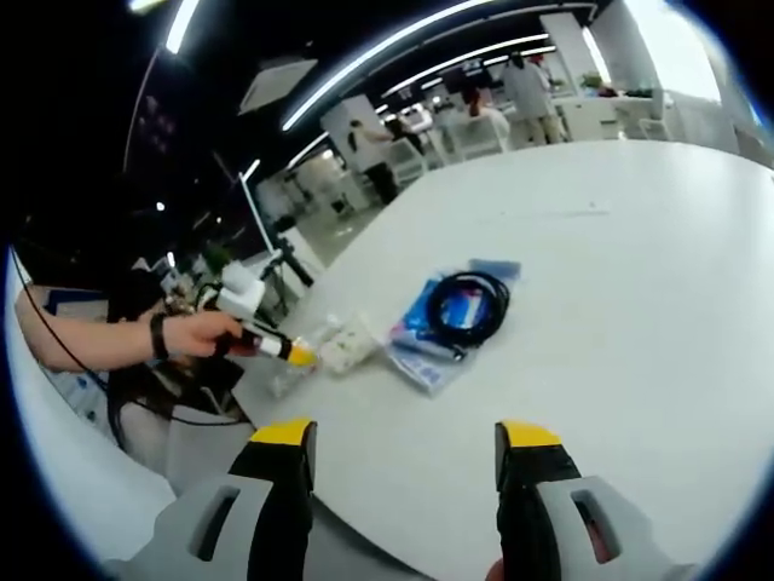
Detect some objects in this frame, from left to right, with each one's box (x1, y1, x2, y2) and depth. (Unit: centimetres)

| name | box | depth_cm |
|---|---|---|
| white plastic part | [215, 261, 266, 321] | 32.7 |
| white plastic part | [318, 315, 381, 373] | 35.5 |
| white chair | [386, 138, 428, 189] | 270.3 |
| blue plastic package | [386, 259, 520, 395] | 32.4 |
| coiled black cable | [426, 271, 510, 349] | 31.4 |
| white chair | [449, 116, 509, 161] | 201.5 |

